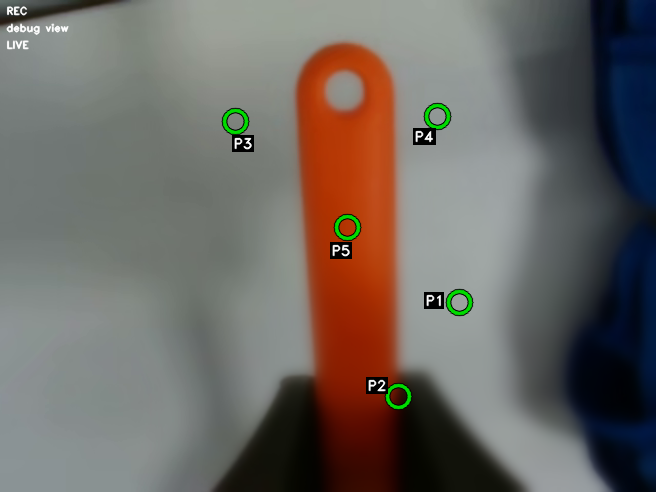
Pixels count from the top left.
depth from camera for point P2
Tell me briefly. 10.7 cm or so.
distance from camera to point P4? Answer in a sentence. I'd say 16.2 cm.
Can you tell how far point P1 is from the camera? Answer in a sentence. The depth is 17.2 cm.
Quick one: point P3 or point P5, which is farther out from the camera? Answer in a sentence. Point P3 is more distant.
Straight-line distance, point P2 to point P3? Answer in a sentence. It comes to 8.6 cm.
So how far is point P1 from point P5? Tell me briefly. Roughly 9.2 cm.
